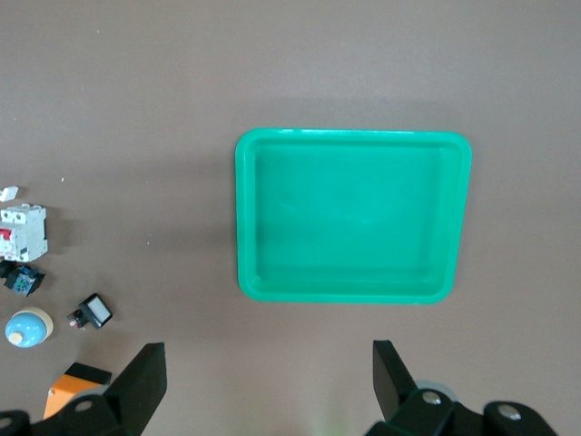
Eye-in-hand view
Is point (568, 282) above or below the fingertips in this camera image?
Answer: Above.
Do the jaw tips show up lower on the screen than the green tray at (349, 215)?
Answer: Yes.
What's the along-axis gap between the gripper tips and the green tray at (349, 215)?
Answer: Approx. 38.1 cm.
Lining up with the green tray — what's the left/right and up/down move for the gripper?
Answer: 10.2 cm to the right / 2.1 cm up.
